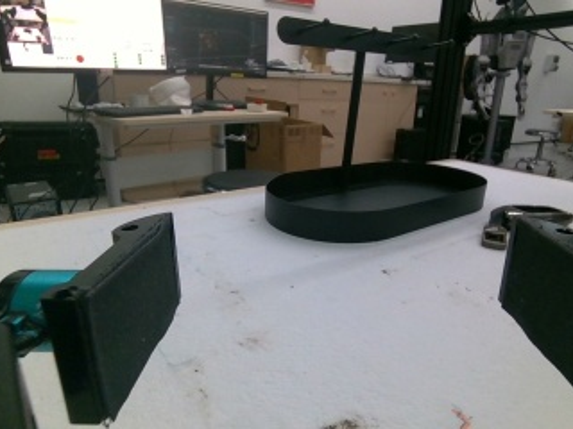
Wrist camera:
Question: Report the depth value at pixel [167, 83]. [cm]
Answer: roughly 179.8 cm

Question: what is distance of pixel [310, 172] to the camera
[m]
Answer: roughly 0.519 m

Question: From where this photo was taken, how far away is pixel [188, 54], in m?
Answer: roughly 1.785 m

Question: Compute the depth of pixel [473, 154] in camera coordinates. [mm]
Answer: roughly 2911 mm

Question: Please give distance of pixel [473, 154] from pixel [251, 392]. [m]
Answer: roughly 3.134 m

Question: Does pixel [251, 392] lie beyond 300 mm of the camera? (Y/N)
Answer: N

